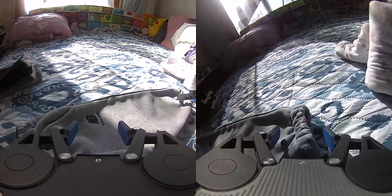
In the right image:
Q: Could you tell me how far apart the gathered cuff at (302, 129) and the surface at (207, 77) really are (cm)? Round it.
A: 159 cm
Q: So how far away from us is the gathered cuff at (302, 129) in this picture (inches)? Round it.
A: 5 in
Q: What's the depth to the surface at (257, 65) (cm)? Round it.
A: 68 cm
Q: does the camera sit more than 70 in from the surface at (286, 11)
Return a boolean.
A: false
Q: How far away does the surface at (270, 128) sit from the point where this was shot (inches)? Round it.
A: 8 in
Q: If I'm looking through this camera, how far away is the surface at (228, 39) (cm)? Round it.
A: 148 cm
